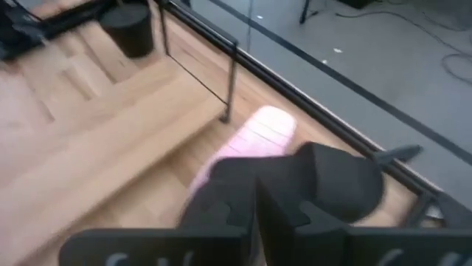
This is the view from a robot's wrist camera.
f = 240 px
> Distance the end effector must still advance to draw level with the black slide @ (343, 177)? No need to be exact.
18 cm
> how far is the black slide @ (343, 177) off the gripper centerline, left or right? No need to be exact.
13 cm to the right
